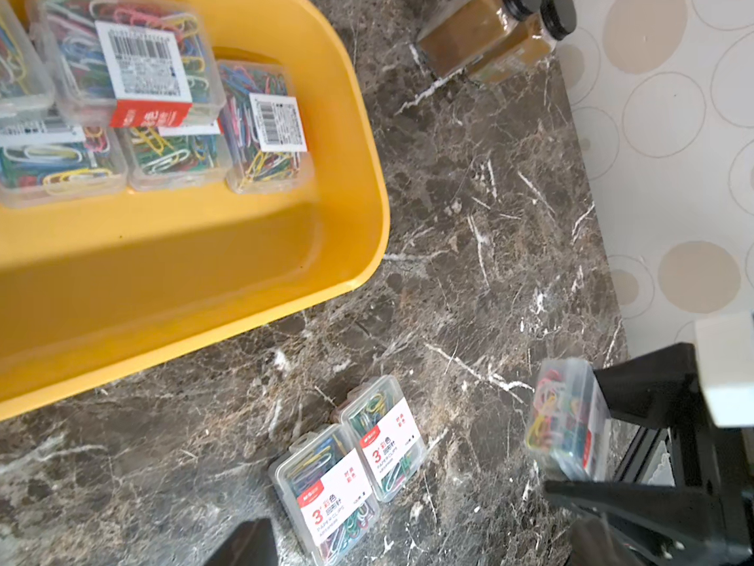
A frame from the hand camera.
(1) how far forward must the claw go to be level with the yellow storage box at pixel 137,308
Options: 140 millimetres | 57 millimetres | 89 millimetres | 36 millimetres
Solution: 140 millimetres
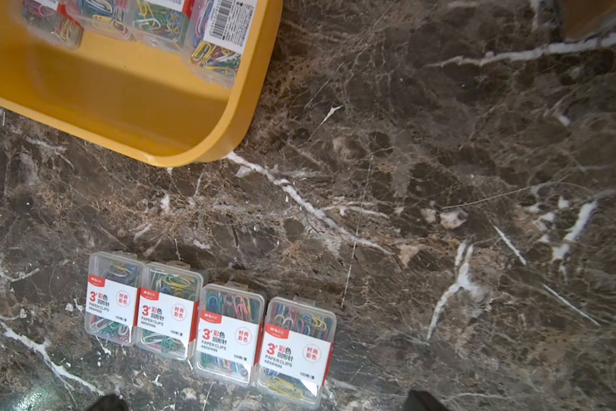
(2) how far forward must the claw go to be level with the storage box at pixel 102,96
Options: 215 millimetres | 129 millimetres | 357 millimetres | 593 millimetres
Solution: 215 millimetres
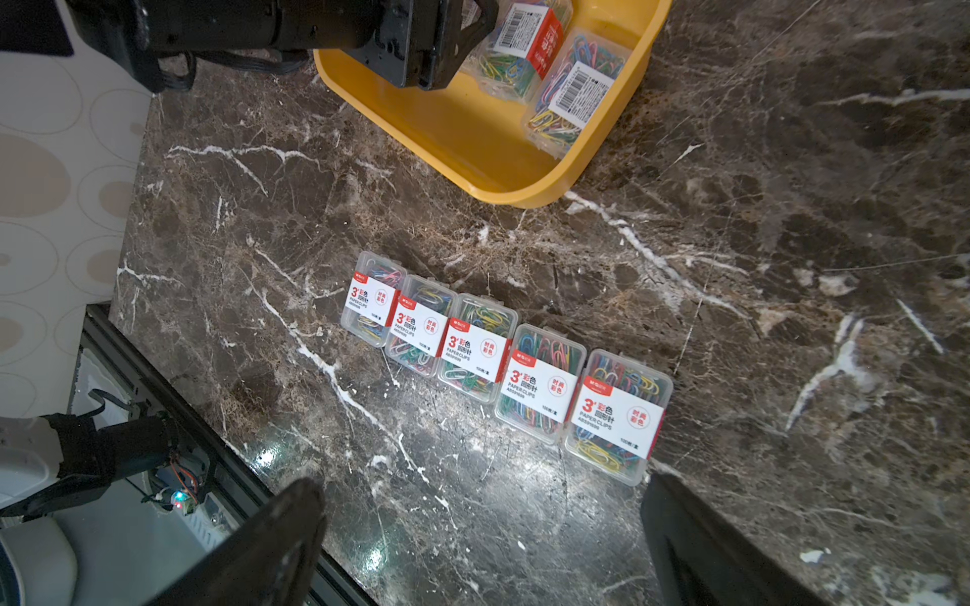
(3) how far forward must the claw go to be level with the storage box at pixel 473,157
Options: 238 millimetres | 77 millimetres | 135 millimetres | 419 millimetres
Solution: 238 millimetres
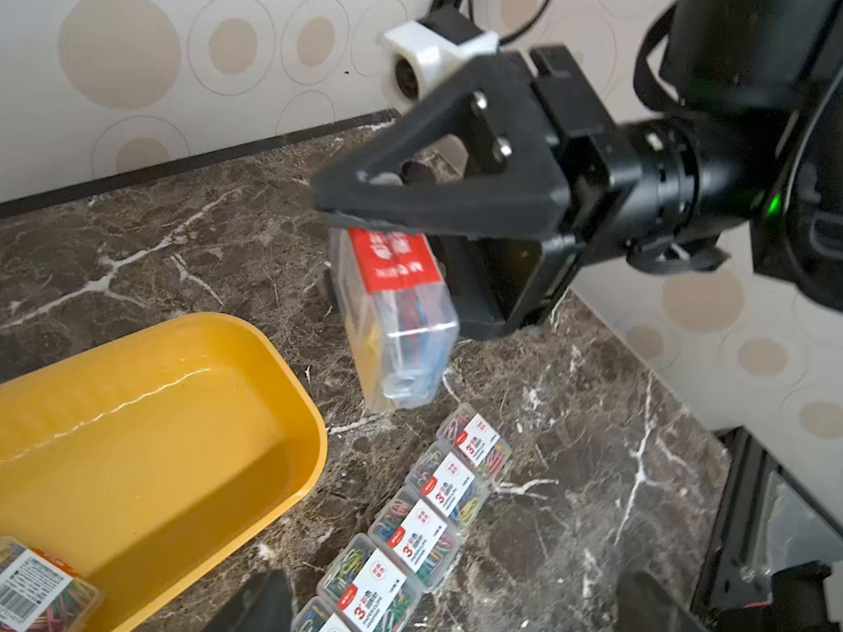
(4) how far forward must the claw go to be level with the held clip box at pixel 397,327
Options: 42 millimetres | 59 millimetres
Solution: 59 millimetres
